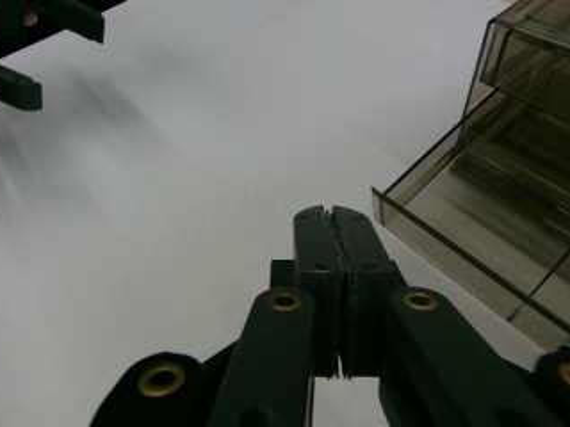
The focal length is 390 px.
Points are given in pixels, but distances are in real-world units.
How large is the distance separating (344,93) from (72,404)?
0.916ft

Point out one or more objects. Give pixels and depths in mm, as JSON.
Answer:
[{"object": "box", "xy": [567, 168], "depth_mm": 197}]

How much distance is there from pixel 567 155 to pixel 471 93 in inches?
2.32

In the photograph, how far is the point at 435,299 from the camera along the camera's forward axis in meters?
0.07

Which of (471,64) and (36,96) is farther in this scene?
(471,64)

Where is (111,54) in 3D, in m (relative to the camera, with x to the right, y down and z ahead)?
(-0.186, -0.171, 0.417)

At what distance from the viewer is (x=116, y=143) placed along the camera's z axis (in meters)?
0.33

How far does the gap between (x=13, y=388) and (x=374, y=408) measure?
0.651ft

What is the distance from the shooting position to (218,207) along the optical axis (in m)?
0.27

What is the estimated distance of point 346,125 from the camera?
0.29 m

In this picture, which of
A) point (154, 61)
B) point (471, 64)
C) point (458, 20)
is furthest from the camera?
point (154, 61)

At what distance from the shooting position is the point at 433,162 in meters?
0.20

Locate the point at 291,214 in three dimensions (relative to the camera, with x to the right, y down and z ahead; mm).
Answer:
(4, 1, 255)

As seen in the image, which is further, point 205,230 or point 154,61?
point 154,61

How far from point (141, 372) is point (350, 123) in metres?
0.26

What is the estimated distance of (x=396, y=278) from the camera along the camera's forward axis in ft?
0.26

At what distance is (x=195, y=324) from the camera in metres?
0.22

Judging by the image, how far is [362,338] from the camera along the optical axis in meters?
0.08
